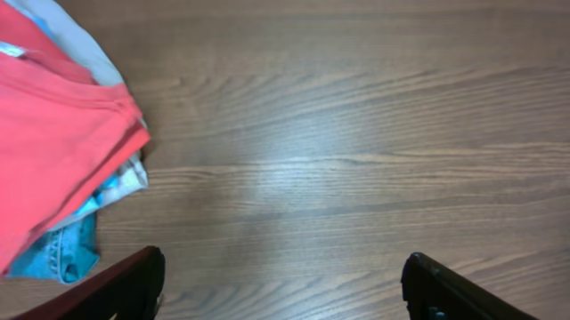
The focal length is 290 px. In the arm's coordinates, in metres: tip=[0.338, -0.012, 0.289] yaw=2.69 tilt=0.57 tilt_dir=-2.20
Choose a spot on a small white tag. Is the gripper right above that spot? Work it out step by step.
Small white tag: pixel (14, 52)
Spot straight below the gripper: (260, 207)
Offset right in the image ≈ -0.196 m
Offset up in the image ≈ 0.127 m
Image right, in the arm's axes = (cos(yaw), sin(yaw)) = (cos(2.69), sin(2.69)) = (-0.900, 0.436)
Image up, in the arm's axes = (-sin(yaw), cos(yaw)) = (-0.436, -0.900)
Move = offset right · image right + offset up · image up = -0.196 · (-0.900, 0.436) + 0.127 · (-0.436, -0.900) = (0.121, -0.200) m
Target = tip + move = (0.338, -0.012) + (0.121, -0.200) = (0.459, -0.212) m
Distance to move = √(0.121² + (-0.200)²) = 0.234 m
Lined up (within 0.02 m)? 0.234 ≥ 0.02, so no
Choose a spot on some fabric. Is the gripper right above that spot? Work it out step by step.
Fabric: pixel (62, 35)
Spot straight below the gripper: (260, 207)
Offset right in the image ≈ -0.232 m
Offset up in the image ≈ 0.198 m
Image right, in the arm's axes = (cos(yaw), sin(yaw)) = (cos(2.69), sin(2.69)) = (-0.900, 0.436)
Image up, in the arm's axes = (-sin(yaw), cos(yaw)) = (-0.436, -0.900)
Move = offset right · image right + offset up · image up = -0.232 · (-0.900, 0.436) + 0.198 · (-0.436, -0.900) = (0.122, -0.279) m
Target = tip + move = (0.338, -0.012) + (0.122, -0.279) = (0.460, -0.291) m
Distance to move = √(0.122² + (-0.279)²) = 0.305 m
Lined up (within 0.02 m)? 0.305 ≥ 0.02, so no
